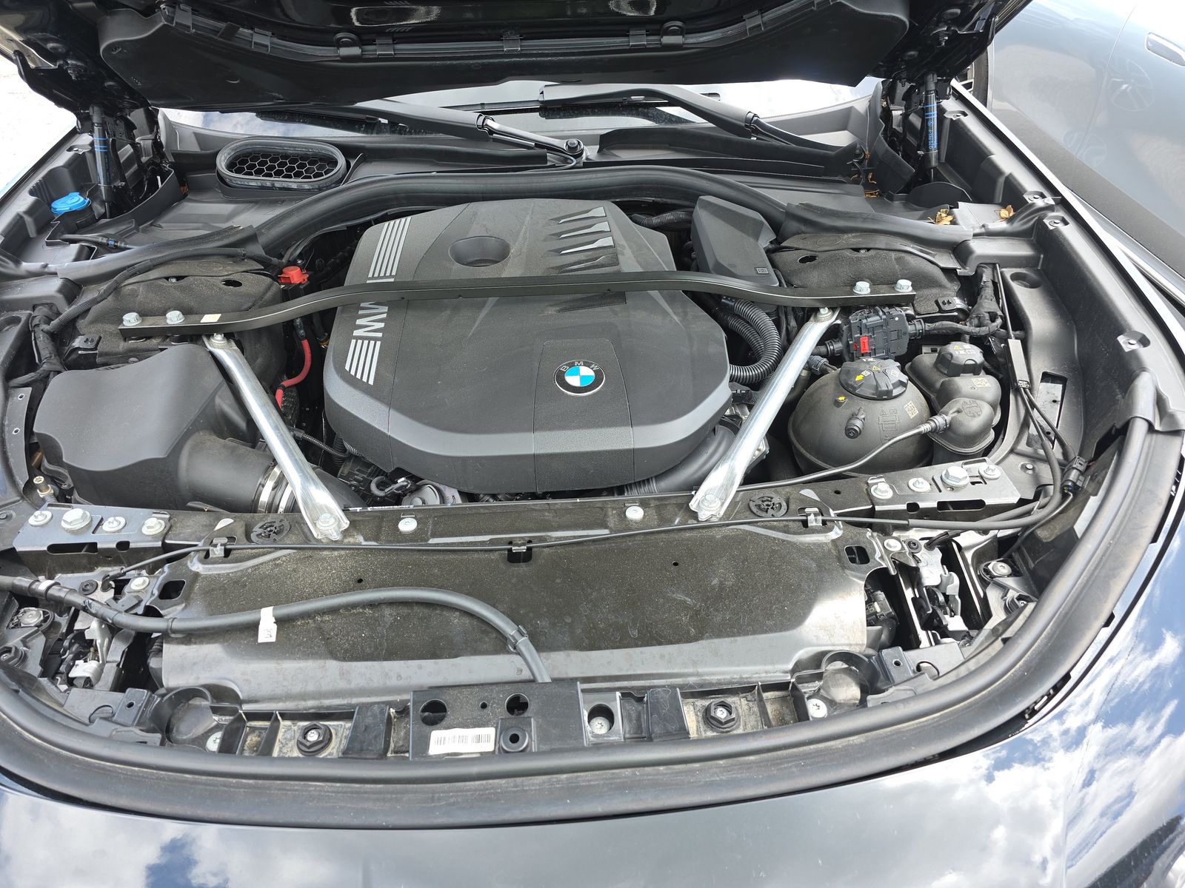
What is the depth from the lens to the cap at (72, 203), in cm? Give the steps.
Edges: (50, 209), (89, 199)
True size parallel to the image plane: about 6.5 cm
Size in the image = sqrt((89 - 50)^2 + (209 - 199)^2) = 40 px
Focal length: about 790 px
Depth = focal length * true size / size in the image = 790 * 6.5 / 40 = 128.4 cm
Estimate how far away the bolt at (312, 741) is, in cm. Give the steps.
Edges: (296, 738), (332, 738)
True size parallel to the image plane: about 3.6 cm
Size in the image = 332 - 296 = 36 px
Depth = focal length * true size / size in the image = 790 * 3.6 / 36 = 79.0 cm
